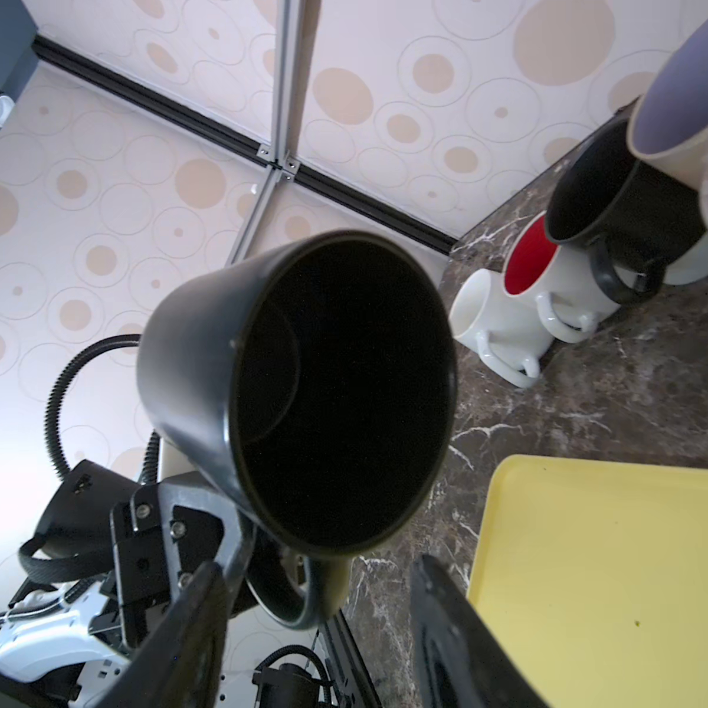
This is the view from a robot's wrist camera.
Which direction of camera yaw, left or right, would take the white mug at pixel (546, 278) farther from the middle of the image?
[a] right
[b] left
b
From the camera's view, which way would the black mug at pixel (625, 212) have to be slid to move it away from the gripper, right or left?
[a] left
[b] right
b
